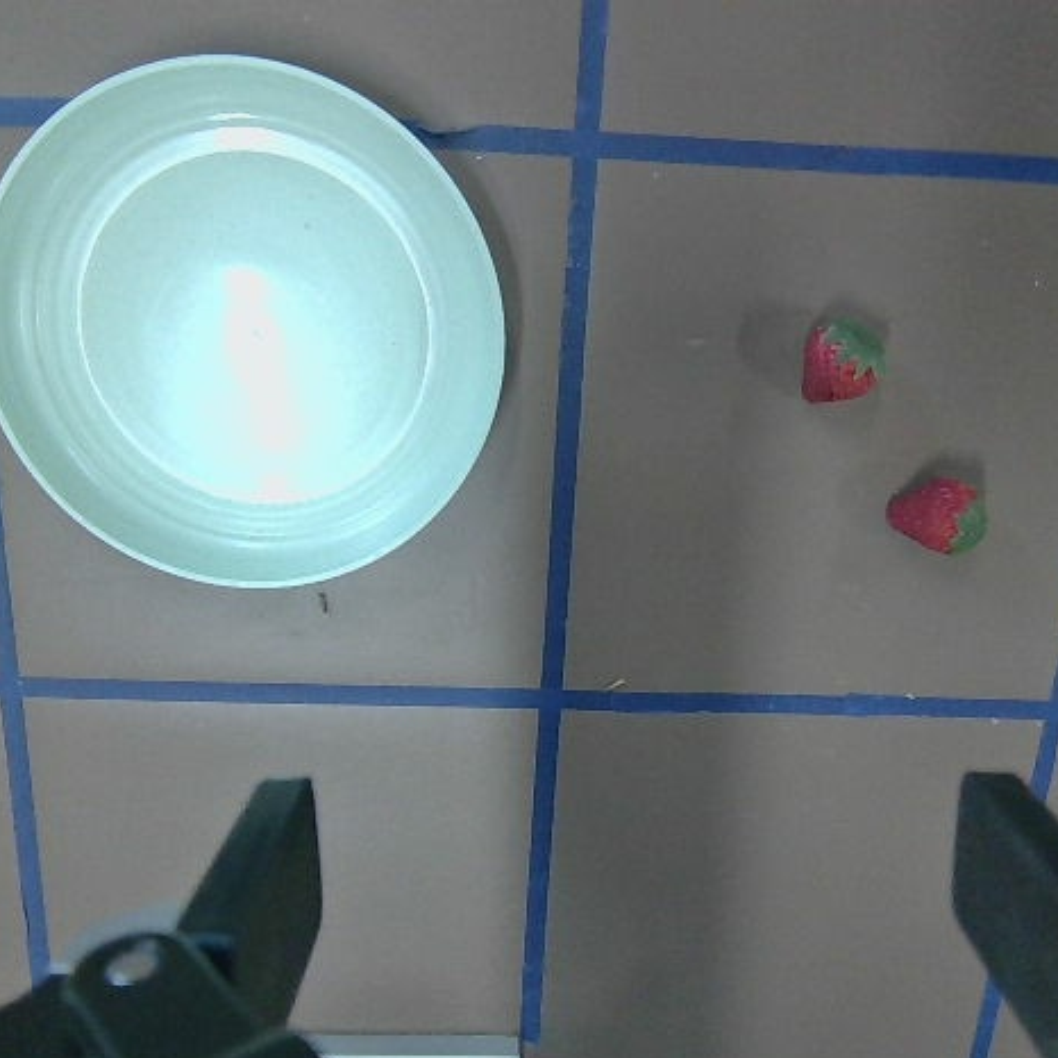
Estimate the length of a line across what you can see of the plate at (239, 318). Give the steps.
Physical size ≈ 19.5 cm
Opposite edges: (123, 551), (352, 92)
Apparent size = sqrt((352 - 123)^2 + (551 - 92)^2) = 513 px
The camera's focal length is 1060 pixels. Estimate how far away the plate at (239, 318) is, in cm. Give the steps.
Distance from the camera = focal length * physical size / apparent size = 1060 * 19.5 / 513 = 40.3 cm
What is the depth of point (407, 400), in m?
0.425
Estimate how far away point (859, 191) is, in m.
0.416
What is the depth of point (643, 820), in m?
0.501
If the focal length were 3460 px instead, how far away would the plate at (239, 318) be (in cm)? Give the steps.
Distance from the camera = focal length * physical size / apparent size = 3460 * 19.5 / 513 = 131.5 cm
